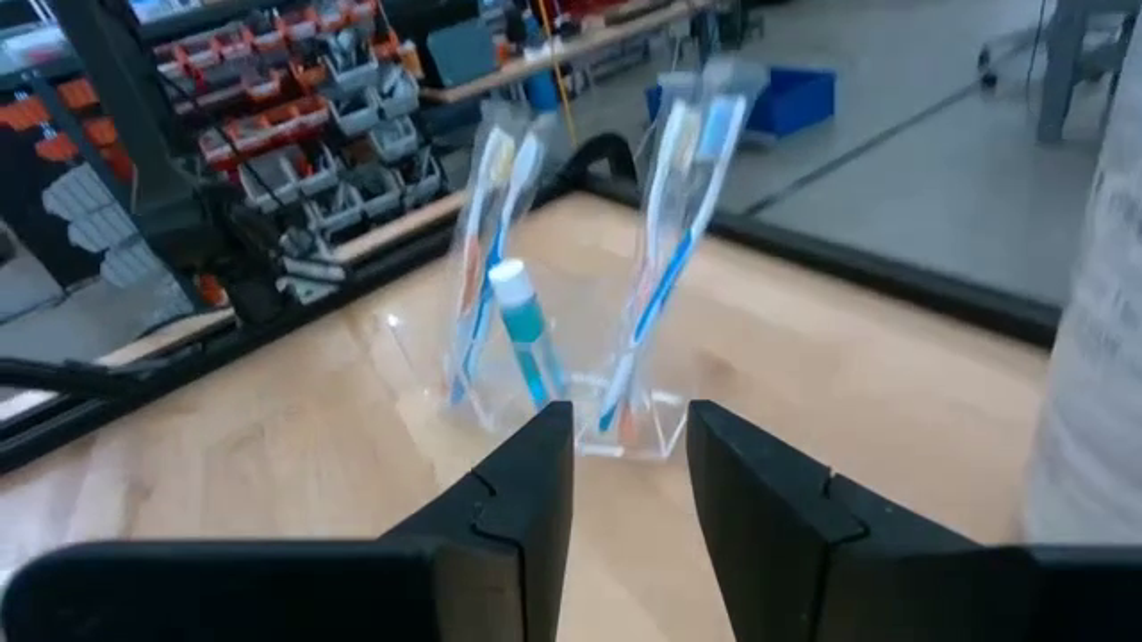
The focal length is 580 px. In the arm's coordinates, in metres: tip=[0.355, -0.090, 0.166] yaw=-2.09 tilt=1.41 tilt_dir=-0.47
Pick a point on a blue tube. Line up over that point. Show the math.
Blue tube: at (520, 330)
Spot straight below the gripper: below the image
Error right in the image ~ -0.072 m
Error up in the image ~ 0.213 m
Image right, in the arm's axes = (cos(yaw), sin(yaw)) = (cos(-2.09), sin(-2.09)) = (-0.496, -0.868)
Image up, in the arm's axes = (-sin(yaw), cos(yaw)) = (0.868, -0.496)
Move = error right * image right + error up * image up = -0.072 * (-0.496, -0.868) + 0.213 * (0.868, -0.496) = (0.221, -0.043) m
Target = tip + move = (0.355, -0.090) + (0.221, -0.043) = (0.576, -0.133) m
Length of the move = sqrt(0.221**2 + (-0.043)**2) = 0.225 m
Lined up before the move (within 0.02 m)? 0.225 >= 0.02, so no
